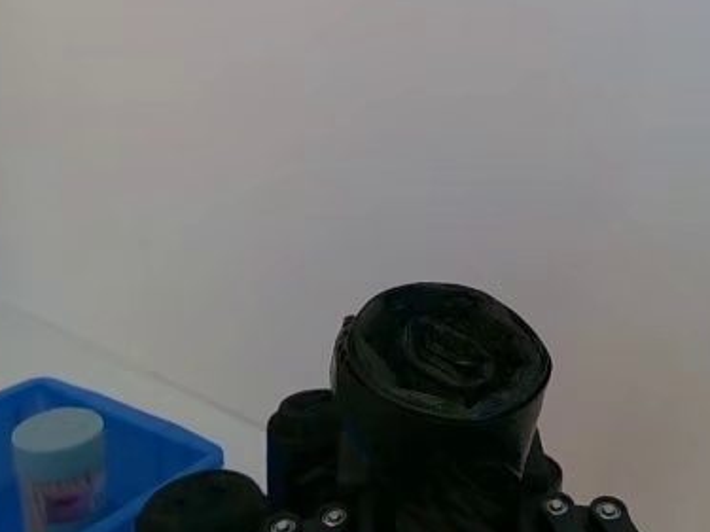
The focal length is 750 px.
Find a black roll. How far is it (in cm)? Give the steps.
Position in the image: (440, 372)
Endpoints: (351, 443), (531, 443)
Apparent span = 531 − 351 = 180 px
Physical span ≈ 3.4 cm
Depth = focal length × physical span ÷ apparent span = 750 × 3.4 ÷ 180 = 14.2 cm
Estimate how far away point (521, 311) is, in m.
0.442
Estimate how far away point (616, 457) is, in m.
0.422
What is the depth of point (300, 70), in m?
0.505
